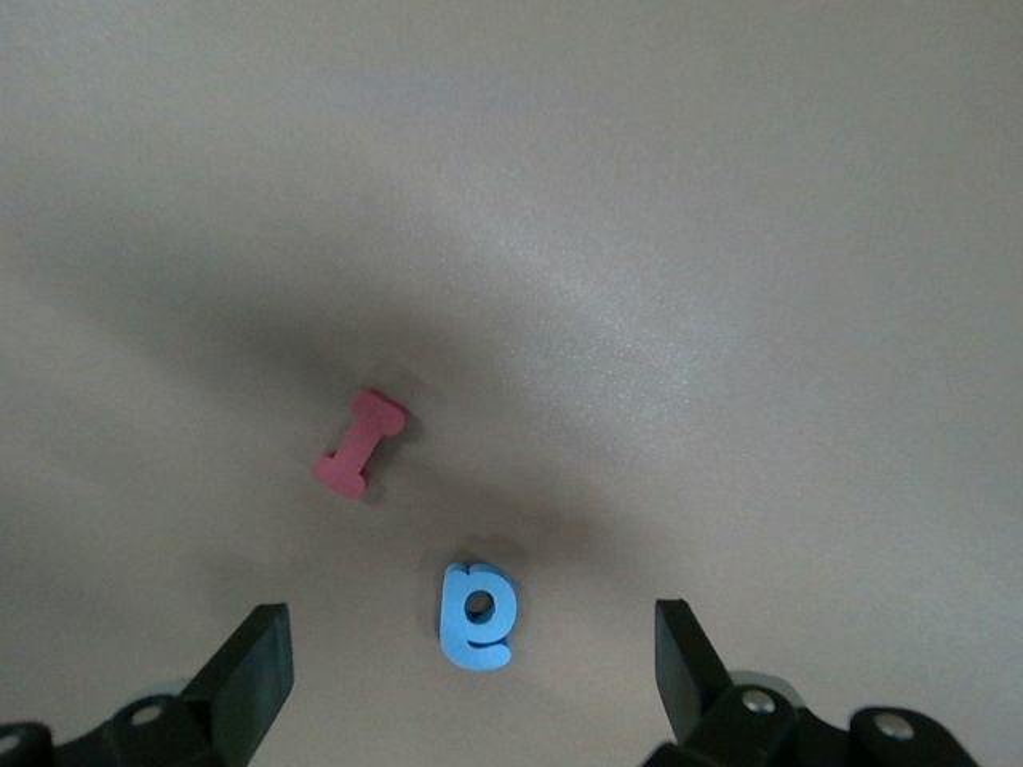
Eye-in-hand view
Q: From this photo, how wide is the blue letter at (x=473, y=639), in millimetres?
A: Approximately 23 millimetres.
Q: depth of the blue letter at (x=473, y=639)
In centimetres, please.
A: 19.3 centimetres or so.
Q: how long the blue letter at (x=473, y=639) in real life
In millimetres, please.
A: Around 34 millimetres long.
